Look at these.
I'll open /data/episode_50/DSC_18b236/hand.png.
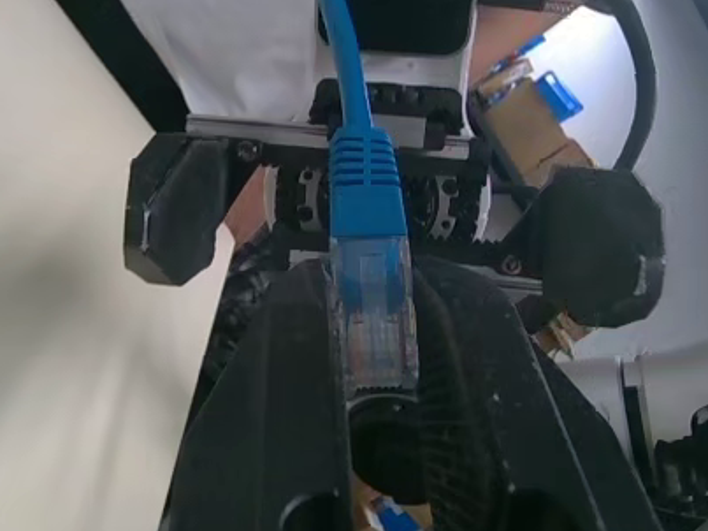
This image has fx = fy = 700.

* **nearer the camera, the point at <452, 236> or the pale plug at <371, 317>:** pale plug at <371, 317>
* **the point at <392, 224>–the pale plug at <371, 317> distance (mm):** 15
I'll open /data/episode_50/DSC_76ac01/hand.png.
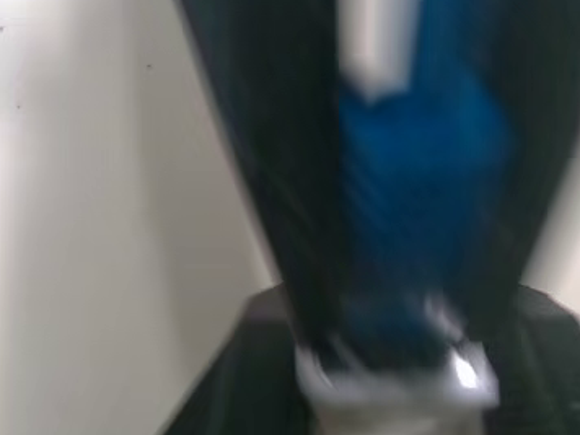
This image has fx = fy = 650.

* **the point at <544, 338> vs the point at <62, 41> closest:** point at <544, 338>
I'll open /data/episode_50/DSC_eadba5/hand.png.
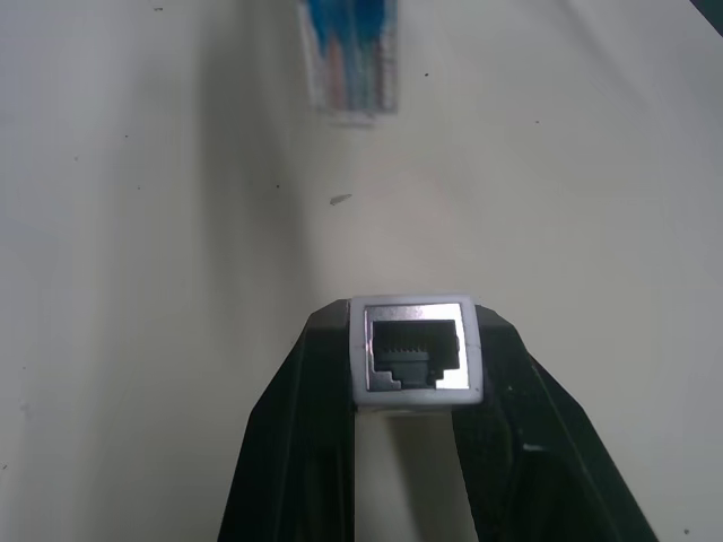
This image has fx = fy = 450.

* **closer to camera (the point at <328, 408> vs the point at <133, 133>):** point at <328, 408>
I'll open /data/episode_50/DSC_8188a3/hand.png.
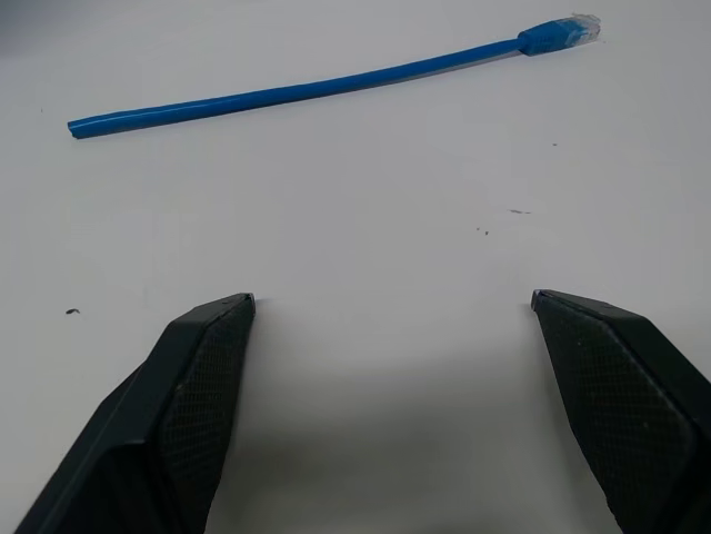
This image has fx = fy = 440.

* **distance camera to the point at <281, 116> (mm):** 136
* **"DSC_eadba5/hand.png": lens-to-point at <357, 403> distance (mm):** 73
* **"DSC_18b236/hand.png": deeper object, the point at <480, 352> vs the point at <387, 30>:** point at <387, 30>
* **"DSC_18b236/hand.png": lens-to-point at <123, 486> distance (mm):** 333
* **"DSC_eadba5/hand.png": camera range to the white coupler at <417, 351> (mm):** 77
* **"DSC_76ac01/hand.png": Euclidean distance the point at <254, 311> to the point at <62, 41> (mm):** 107
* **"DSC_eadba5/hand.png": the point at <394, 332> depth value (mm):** 76
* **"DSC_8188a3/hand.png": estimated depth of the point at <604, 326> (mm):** 73
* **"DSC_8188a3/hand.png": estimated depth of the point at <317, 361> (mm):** 97
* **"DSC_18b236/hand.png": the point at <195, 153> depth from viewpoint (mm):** 161
